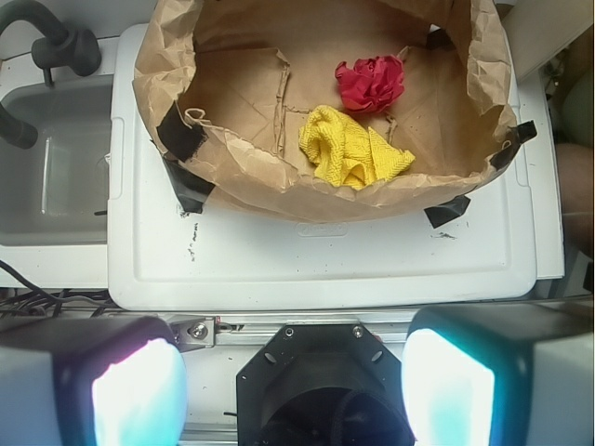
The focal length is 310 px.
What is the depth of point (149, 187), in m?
0.301
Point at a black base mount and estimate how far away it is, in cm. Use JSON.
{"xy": [322, 382], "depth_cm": 20.4}
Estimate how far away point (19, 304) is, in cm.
30.1
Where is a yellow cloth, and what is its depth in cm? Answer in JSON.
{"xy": [350, 149], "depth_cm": 27.3}
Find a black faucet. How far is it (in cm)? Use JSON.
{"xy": [56, 42], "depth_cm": 29.6}
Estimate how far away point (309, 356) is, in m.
0.256
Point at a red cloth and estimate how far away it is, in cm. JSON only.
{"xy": [372, 85], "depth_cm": 26.3}
